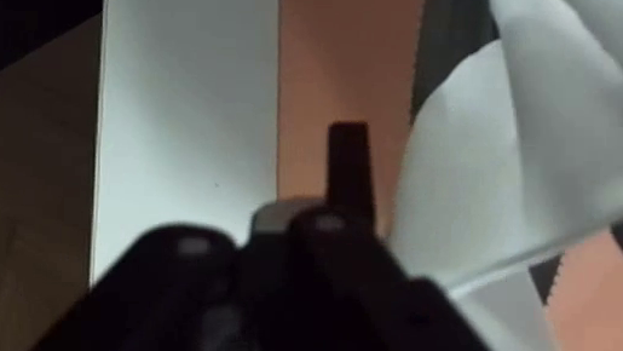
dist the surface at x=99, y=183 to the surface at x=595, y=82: 30 centimeters
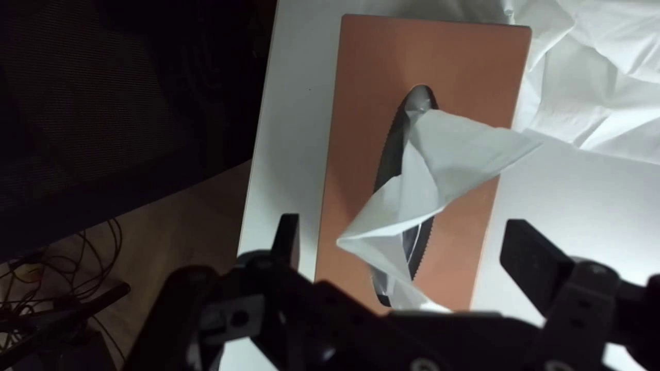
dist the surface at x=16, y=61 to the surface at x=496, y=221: 47 centimeters
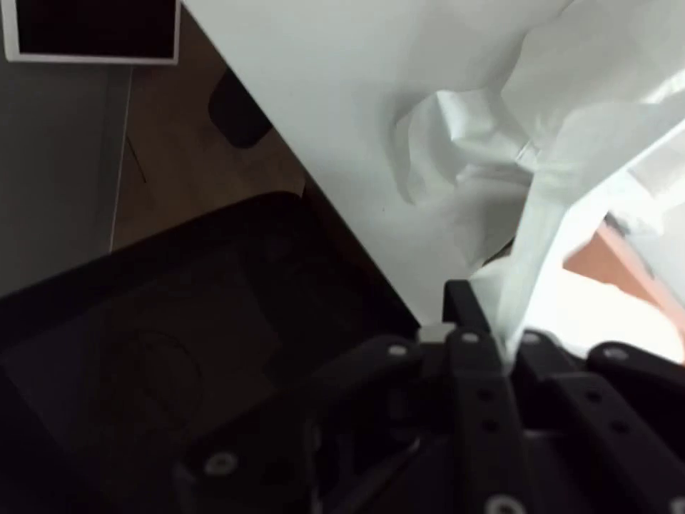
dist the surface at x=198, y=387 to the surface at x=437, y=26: 45 centimeters
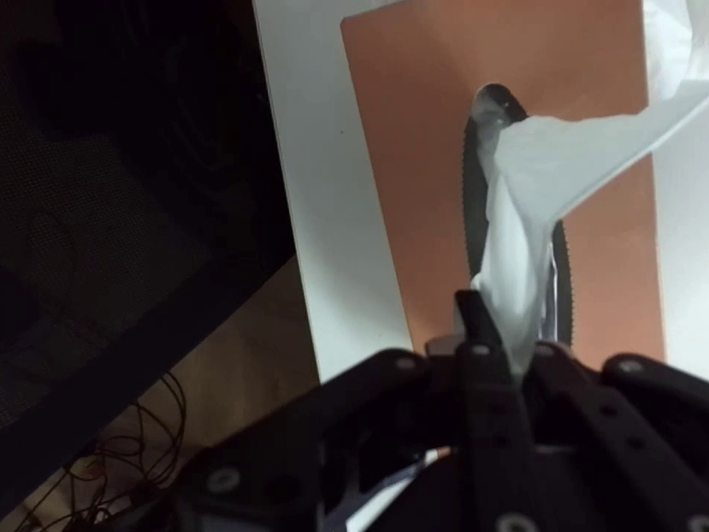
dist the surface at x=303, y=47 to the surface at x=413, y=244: 18 centimeters
